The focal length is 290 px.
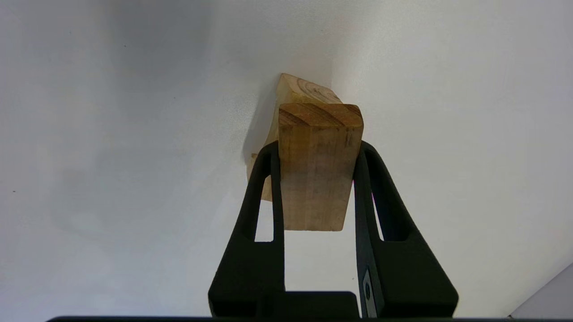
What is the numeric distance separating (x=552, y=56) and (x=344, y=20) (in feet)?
0.647

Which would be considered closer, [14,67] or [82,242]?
[14,67]

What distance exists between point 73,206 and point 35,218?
3.3cm

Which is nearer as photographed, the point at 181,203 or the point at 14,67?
the point at 14,67

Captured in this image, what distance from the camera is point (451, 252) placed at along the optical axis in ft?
1.210

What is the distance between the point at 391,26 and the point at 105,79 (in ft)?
0.704

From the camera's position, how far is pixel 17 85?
192 millimetres

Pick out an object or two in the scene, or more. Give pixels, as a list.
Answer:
- rectangular building blocks [317,170]

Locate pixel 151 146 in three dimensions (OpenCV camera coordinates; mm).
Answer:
(-111, -12, 236)

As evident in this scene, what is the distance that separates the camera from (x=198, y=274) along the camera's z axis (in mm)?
332

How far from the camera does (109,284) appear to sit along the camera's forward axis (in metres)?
0.311

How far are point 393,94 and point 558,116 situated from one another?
6.73 inches

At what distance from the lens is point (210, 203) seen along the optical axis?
11.03 inches

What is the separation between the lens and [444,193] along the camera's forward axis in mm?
325

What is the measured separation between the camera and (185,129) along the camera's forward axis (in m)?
0.234

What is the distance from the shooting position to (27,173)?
0.741 feet

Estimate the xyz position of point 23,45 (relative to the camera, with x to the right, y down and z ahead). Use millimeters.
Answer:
(-166, -73, 181)

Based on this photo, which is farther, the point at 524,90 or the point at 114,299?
the point at 114,299
